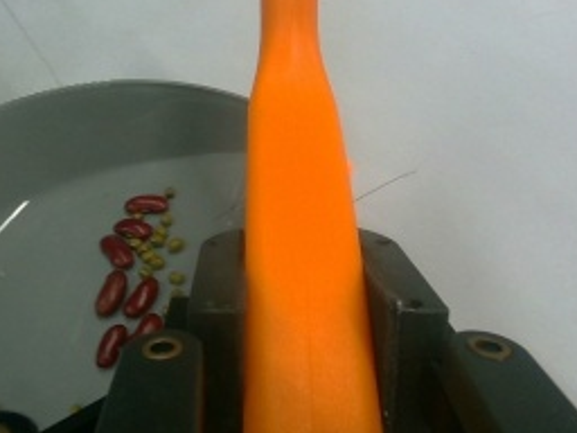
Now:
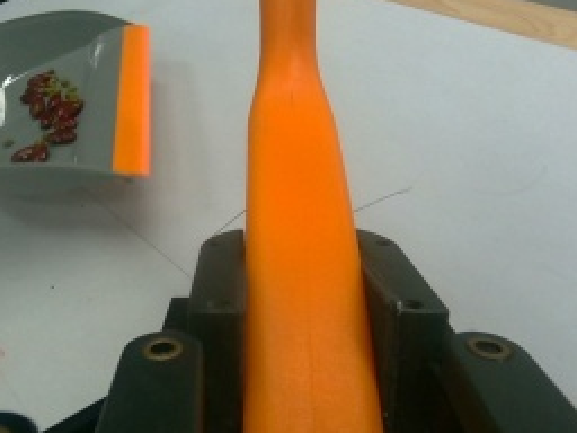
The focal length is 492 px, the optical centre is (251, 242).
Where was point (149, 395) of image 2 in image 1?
on the gripper
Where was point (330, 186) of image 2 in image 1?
moved
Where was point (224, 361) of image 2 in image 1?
on the gripper
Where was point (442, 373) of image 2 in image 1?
on the gripper
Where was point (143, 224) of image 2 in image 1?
hidden
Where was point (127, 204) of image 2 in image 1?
hidden
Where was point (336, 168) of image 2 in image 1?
moved
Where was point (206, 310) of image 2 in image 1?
on the gripper
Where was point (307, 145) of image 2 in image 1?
moved
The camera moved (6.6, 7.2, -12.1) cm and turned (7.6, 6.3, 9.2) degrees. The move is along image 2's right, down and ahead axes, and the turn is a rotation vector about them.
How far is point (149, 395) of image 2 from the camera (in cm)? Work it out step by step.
Match in image 1: it moves with the camera, so can't triangulate
Estimated depth ≈ 6.0 cm
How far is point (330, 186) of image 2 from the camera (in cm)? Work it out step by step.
Match in image 1: it moved, so can't triangulate
Estimated depth ≈ 10.1 cm
